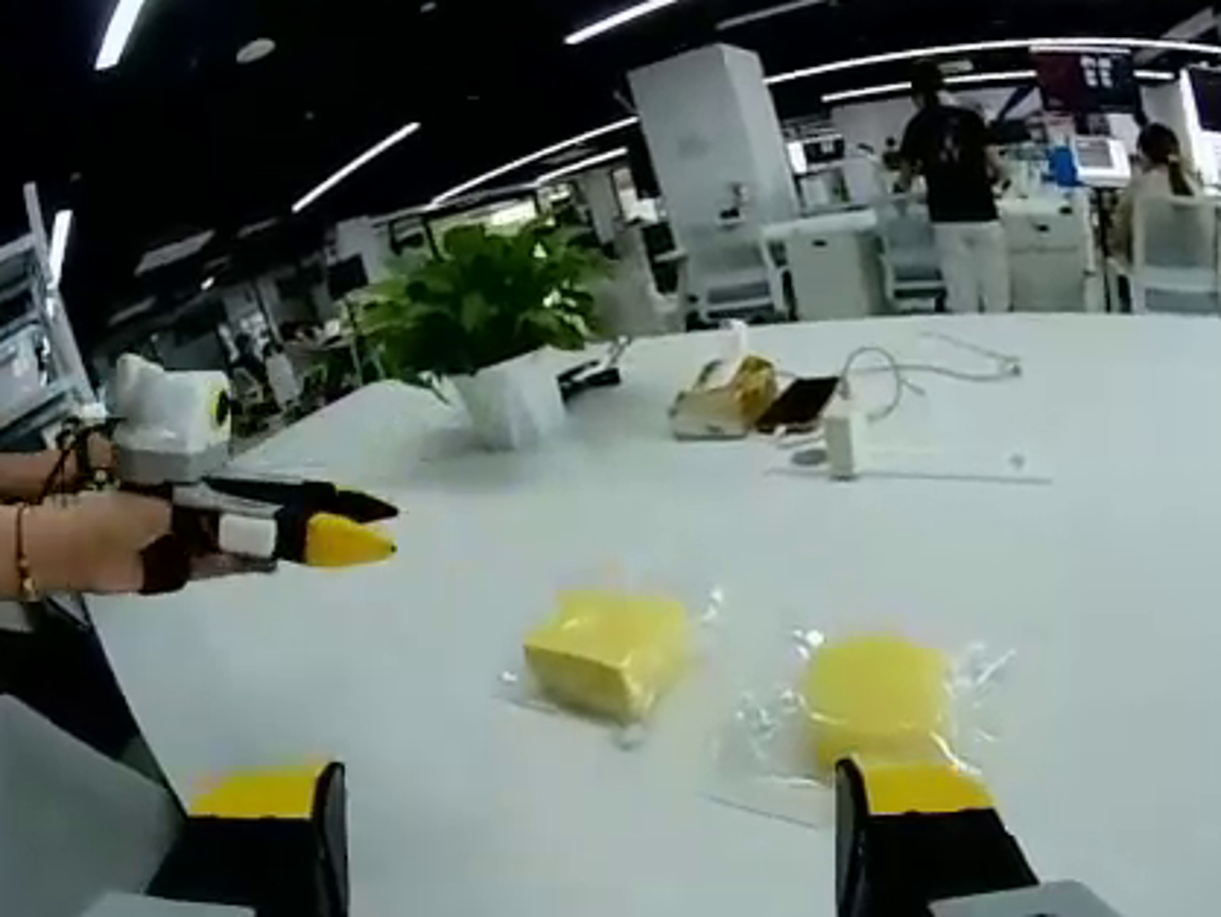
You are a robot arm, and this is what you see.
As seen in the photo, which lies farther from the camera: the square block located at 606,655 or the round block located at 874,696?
It's the square block.

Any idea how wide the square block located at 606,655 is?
My estimate is 10.3 cm.

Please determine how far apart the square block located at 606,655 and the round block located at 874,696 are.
Close to 15.8 cm.

